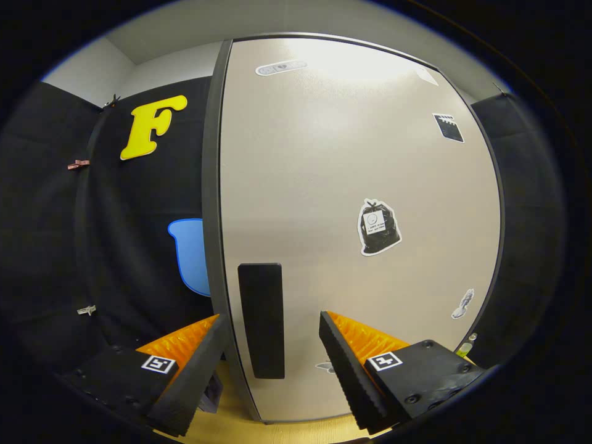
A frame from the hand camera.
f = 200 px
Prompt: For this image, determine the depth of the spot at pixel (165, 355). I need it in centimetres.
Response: 6.8 cm.

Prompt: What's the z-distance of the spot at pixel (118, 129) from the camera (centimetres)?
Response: 49.3 cm.

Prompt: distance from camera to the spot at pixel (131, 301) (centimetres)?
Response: 50.3 cm.

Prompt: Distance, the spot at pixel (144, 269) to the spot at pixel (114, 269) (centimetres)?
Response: 14.8 cm.

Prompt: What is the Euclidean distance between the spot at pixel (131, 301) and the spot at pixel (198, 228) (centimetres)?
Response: 44.9 cm.

